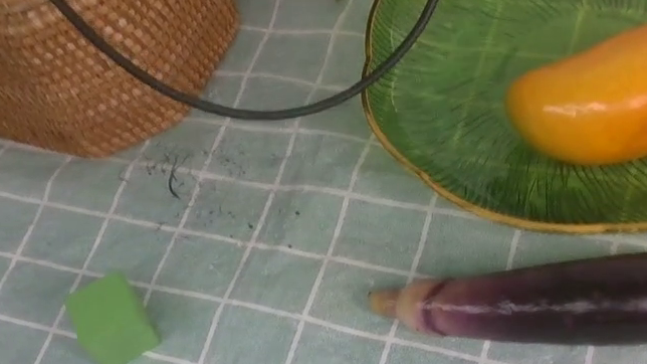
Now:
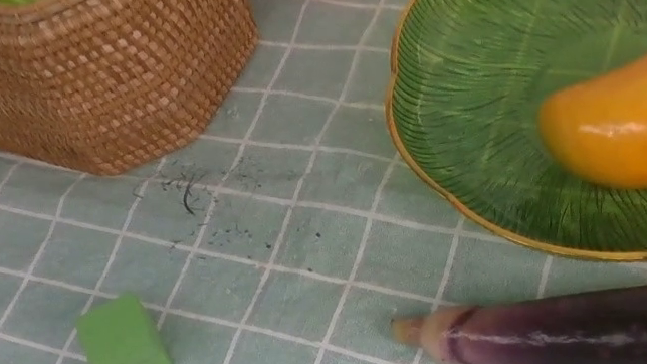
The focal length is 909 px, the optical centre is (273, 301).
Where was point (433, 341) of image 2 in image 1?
[408, 312]
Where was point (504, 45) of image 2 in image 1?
[474, 30]
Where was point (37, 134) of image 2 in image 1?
[24, 118]
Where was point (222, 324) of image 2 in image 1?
[206, 299]
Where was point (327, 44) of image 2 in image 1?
[303, 30]
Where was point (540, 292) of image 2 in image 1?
[508, 264]
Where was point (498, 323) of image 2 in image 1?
[469, 294]
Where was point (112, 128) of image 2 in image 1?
[99, 112]
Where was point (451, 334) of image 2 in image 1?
[425, 305]
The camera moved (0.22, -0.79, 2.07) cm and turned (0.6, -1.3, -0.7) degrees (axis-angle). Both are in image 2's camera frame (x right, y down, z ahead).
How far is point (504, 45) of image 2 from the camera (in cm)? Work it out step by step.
Same point in image 1: (474, 30)
Lens distortion: small
With the camera's turn undone = (474, 30) rotated by (-0.6, 1.3, 0.7) degrees = (498, 42)
Shift in x = 498 - 504 = -6 px, too small to triangulate
Depth by eye: about 53.8 cm
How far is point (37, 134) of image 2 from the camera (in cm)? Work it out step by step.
Same point in image 1: (24, 118)
Lens distortion: small
With the camera's turn undone = (24, 118) rotated by (-0.6, 1.3, 0.7) degrees = (49, 126)
Shift in x = 49 - 37 = 12 px
Pixels from centre = 49 - 273 = -224 px
Depth = (focal length * move right - pixels from centre * move ahead) / shift = (909 * 0.22 - (-224) * 2.07) / 12 = (199.98 - (-463.68)) / 12 = 663.66 / 12 = 55.3 cm
